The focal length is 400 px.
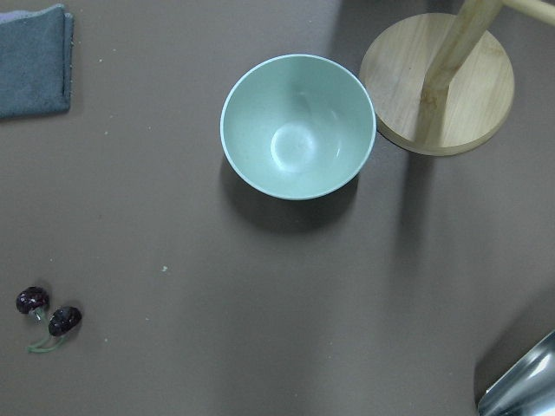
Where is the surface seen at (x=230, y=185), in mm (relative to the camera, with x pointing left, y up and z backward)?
(48, 21, -396)

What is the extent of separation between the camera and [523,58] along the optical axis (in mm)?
401

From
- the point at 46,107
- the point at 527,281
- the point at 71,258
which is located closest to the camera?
the point at 527,281

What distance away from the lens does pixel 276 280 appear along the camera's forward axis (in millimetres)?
374

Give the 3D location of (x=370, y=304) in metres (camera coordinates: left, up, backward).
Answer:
(-0.083, -0.089, -0.363)

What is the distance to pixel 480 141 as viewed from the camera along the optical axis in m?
0.38

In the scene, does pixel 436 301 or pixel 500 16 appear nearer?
pixel 436 301

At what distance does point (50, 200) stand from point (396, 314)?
35.5 centimetres

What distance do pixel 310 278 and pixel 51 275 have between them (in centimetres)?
25.1

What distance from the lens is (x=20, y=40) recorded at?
17.08 inches

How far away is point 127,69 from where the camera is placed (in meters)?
0.43

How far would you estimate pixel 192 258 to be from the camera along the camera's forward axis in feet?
1.26

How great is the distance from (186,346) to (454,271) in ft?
0.83

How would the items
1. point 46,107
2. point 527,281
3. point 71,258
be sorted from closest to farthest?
point 527,281 < point 71,258 < point 46,107

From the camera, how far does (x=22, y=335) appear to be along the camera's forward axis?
1.244 feet

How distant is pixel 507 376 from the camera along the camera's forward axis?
0.33 meters

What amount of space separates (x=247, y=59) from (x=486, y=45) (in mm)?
239

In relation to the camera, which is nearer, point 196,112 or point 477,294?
point 477,294

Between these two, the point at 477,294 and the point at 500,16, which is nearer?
the point at 477,294

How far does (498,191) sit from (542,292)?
9.8 centimetres

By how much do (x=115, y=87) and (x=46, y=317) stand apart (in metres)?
0.24

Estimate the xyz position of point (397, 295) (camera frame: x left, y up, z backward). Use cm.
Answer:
(-10.8, -8.1, -36.3)

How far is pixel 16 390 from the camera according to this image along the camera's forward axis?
369mm
